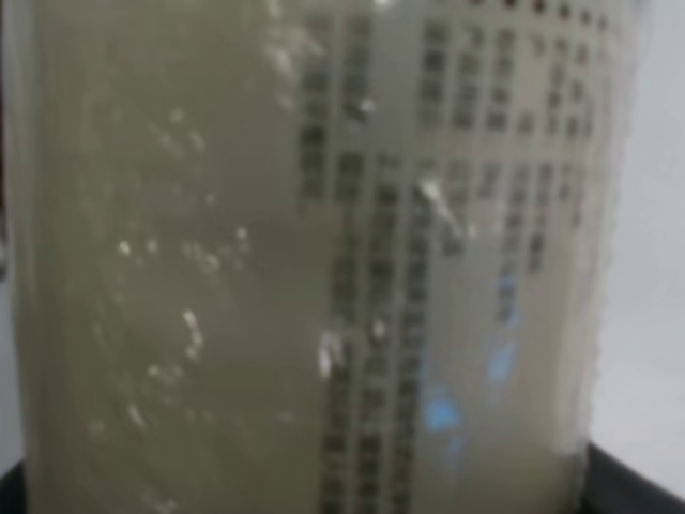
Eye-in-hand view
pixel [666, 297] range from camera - 9 inches.
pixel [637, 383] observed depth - 9 inches.
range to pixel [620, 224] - 9 inches.
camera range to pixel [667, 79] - 9 inches.
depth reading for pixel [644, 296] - 9 inches.
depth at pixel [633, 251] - 9 inches.
